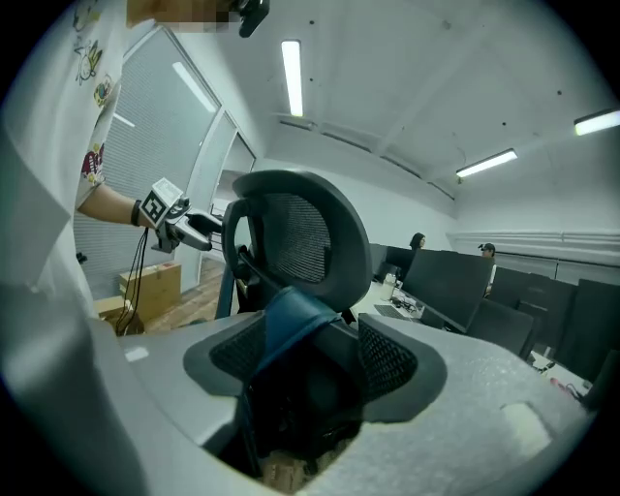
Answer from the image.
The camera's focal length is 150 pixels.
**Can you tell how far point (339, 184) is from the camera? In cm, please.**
The camera is 274.6 cm from point (339, 184).

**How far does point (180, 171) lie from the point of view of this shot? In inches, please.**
41.6 in.

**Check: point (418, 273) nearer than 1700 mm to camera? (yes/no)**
yes

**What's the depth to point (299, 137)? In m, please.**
Its depth is about 2.731 m.

